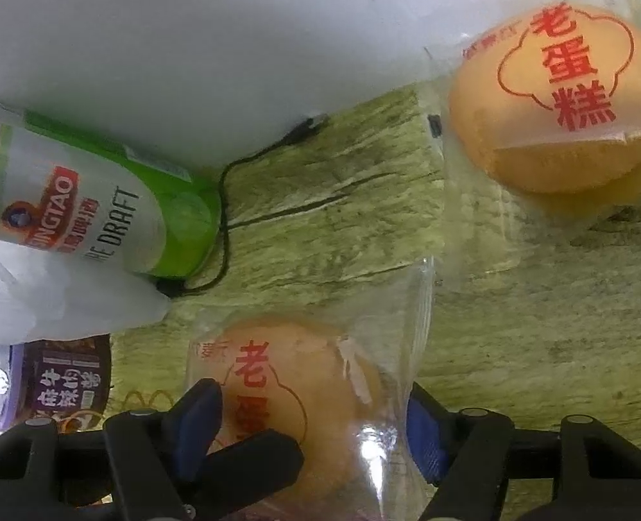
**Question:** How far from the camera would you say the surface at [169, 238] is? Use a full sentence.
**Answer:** The range from the camera to the surface at [169, 238] is 24.5 cm.

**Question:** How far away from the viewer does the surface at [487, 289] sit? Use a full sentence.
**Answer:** The surface at [487, 289] is at a depth of 16.9 cm.

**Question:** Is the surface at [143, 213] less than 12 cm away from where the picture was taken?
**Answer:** No.

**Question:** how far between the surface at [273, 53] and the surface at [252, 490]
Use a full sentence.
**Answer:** The Euclidean distance from the surface at [273, 53] to the surface at [252, 490] measures 16.2 cm.

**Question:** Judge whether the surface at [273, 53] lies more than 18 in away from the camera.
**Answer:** No.

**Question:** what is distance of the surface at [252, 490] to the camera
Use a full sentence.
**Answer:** Looking through the camera, the surface at [252, 490] is about 11.0 cm away.

